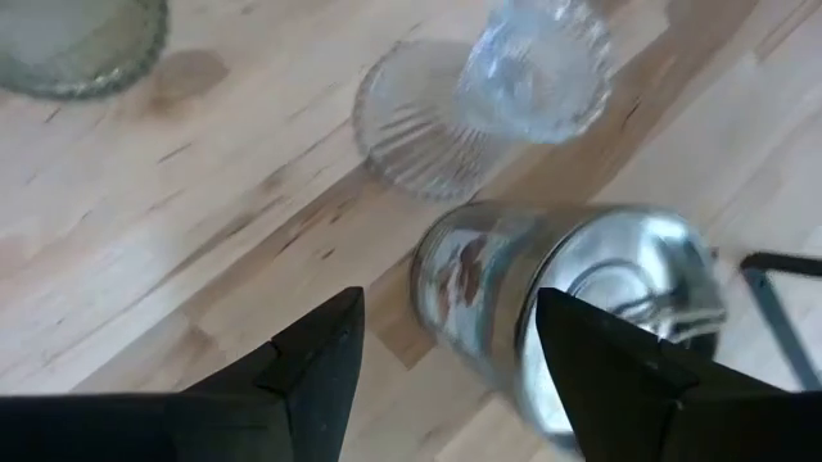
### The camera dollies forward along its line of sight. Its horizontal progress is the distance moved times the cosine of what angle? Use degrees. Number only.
72

